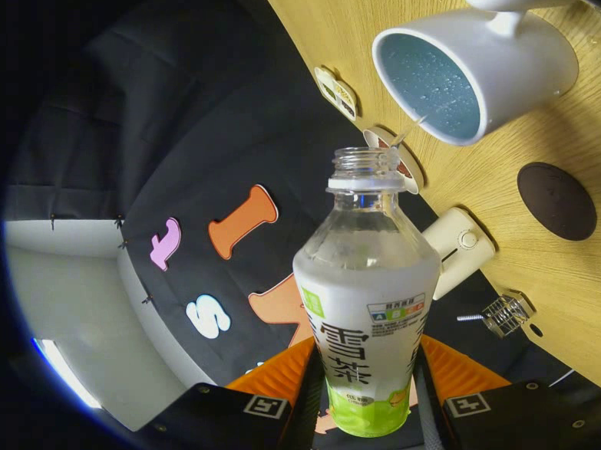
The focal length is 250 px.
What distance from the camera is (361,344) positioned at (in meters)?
0.088

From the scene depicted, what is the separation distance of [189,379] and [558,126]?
199.1 centimetres

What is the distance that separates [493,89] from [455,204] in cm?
42.4

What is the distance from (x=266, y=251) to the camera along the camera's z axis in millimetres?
823

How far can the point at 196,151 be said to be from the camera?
3.322ft

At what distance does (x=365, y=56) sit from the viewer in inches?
11.58

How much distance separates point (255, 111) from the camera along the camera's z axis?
91.1 centimetres

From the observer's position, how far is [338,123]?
0.772 meters

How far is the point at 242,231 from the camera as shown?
0.868 metres

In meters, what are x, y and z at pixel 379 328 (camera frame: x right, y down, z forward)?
(0.028, 0.045, 0.083)

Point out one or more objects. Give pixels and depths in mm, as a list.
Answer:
- coaster (556, 201): 144 mm
- bottle (366, 309): 81 mm
- cup (477, 70): 62 mm

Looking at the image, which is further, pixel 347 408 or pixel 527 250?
pixel 527 250

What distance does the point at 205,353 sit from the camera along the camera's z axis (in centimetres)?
98.5

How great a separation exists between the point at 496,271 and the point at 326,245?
53.3 centimetres

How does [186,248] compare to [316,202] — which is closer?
[316,202]

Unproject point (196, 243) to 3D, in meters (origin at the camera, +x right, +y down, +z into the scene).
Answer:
(-0.434, 0.079, 0.969)

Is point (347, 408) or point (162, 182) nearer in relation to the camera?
point (347, 408)

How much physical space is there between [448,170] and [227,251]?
0.772 m
